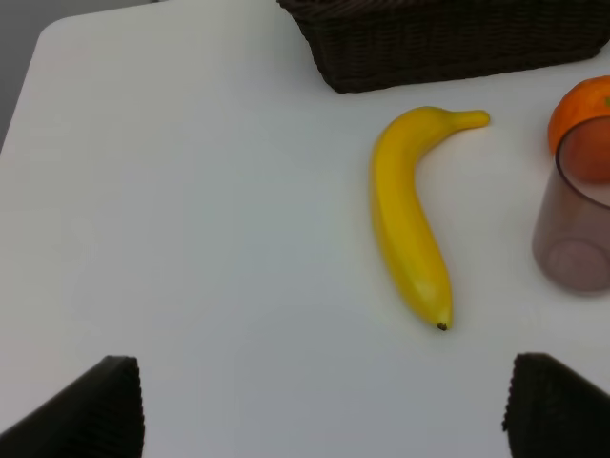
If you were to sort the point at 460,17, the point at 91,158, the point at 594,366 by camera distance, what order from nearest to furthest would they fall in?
1. the point at 594,366
2. the point at 460,17
3. the point at 91,158

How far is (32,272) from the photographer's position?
44.8 centimetres

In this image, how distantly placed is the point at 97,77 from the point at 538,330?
45.9 cm

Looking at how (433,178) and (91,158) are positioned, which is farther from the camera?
(91,158)

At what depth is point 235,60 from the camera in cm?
56.7

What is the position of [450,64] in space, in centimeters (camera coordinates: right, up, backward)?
(12.2, 13.6, -49.1)

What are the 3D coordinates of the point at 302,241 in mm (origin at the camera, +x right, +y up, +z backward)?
(-2, -12, -434)

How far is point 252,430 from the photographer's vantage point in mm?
357

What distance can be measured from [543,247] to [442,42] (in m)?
0.192

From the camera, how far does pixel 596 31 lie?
1.527ft

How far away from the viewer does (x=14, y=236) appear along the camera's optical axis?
471 millimetres

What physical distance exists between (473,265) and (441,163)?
0.096 m

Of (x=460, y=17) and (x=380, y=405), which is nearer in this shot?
(x=380, y=405)

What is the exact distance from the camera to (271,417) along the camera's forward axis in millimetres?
360

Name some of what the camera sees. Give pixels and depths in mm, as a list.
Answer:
- banana (409, 219): 398 mm

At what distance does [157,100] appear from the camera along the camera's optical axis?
547 mm

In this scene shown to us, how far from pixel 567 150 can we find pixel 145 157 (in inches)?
13.20

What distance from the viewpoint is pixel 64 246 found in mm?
458
